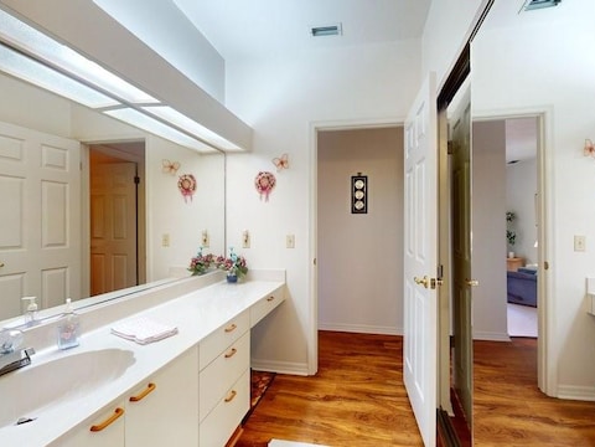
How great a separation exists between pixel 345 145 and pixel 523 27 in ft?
9.04

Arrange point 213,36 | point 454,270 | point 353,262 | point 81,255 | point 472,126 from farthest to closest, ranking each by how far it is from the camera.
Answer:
point 353,262 → point 213,36 → point 454,270 → point 81,255 → point 472,126

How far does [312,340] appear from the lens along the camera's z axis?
258cm

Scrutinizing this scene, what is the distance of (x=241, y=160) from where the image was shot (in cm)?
270

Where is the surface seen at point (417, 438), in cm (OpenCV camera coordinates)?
(70, 125, 175)

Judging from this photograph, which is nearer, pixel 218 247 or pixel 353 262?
pixel 218 247

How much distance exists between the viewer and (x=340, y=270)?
142 inches

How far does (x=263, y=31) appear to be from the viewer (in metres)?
2.35

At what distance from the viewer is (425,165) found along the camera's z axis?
1.64 meters

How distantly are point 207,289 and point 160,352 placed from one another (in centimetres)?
117

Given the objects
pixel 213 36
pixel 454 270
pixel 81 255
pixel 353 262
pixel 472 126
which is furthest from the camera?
pixel 353 262

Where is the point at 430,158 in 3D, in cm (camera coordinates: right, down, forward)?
(70, -34, 158)

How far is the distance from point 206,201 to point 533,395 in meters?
2.34

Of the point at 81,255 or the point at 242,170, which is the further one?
the point at 242,170

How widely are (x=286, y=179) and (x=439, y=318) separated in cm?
155

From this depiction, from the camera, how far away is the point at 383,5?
2.02 metres

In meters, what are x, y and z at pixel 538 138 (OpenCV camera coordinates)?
(0.56, -0.20, 0.69)

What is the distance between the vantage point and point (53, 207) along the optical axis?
4.77ft

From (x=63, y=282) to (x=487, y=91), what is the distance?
6.41 feet

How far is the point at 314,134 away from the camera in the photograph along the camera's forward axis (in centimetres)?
258

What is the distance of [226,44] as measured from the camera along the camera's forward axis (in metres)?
2.53

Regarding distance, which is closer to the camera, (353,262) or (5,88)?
(5,88)

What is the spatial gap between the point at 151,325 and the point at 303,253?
1.33m
